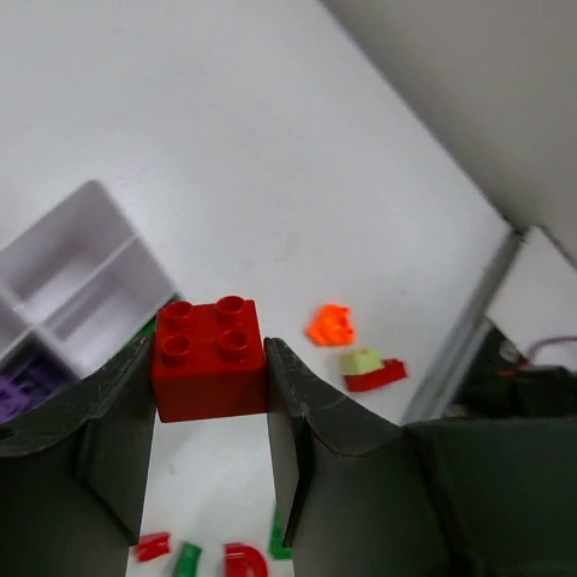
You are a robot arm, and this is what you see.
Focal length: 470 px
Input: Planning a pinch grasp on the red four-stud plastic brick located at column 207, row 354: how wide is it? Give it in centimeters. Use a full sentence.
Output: The real width of the red four-stud plastic brick located at column 207, row 354 is roughly 3.1 cm.
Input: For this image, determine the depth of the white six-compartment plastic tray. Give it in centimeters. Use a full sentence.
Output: From where the picture was taken, the white six-compartment plastic tray is about 43.3 cm away.
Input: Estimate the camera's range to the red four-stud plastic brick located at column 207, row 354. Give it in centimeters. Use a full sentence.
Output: In this image, the depth of the red four-stud plastic brick located at column 207, row 354 is roughly 13.2 cm.
